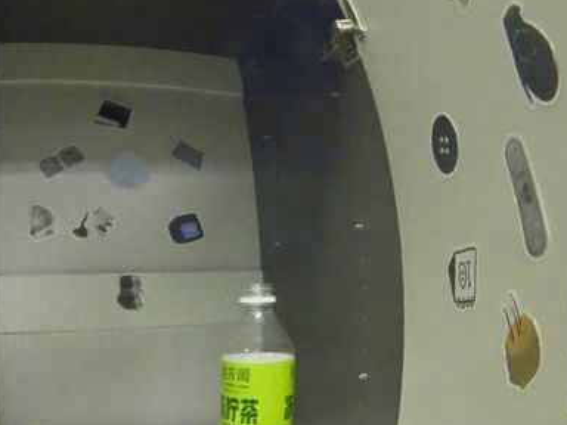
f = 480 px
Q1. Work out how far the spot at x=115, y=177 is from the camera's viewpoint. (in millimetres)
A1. Roughly 611 millimetres.

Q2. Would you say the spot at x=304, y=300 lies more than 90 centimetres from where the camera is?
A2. No.

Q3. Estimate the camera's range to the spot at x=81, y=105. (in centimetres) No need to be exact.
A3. Roughly 61 centimetres.

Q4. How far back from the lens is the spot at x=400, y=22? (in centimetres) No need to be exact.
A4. Roughly 43 centimetres.

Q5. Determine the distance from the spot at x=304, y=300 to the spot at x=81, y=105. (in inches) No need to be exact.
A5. Roughly 17 inches.

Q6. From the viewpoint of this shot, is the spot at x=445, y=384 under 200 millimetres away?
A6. No.

